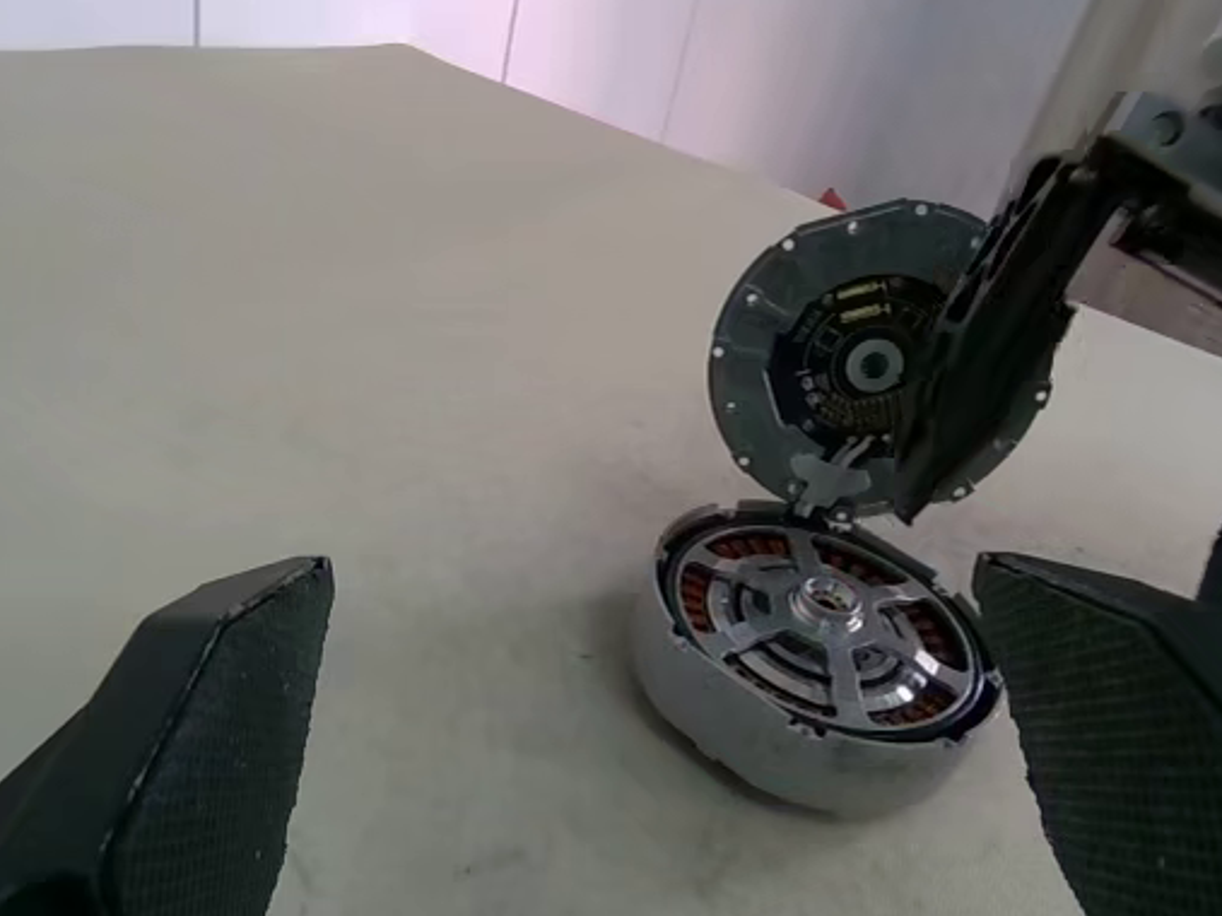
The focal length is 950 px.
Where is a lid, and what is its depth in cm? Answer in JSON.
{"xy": [823, 329], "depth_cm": 25.4}
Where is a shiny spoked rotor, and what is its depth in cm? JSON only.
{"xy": [801, 611], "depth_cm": 24.7}
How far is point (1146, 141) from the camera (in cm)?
18.5
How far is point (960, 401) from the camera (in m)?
0.229
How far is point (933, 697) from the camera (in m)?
0.230
